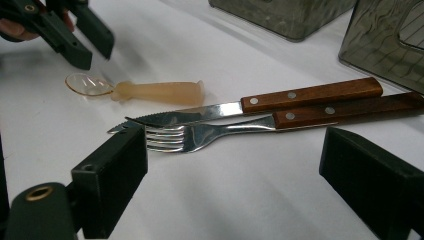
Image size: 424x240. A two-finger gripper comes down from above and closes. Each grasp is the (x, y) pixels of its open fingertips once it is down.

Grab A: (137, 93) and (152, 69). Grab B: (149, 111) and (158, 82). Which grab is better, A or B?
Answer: B

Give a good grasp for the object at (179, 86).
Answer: [[146, 110], [159, 81]]

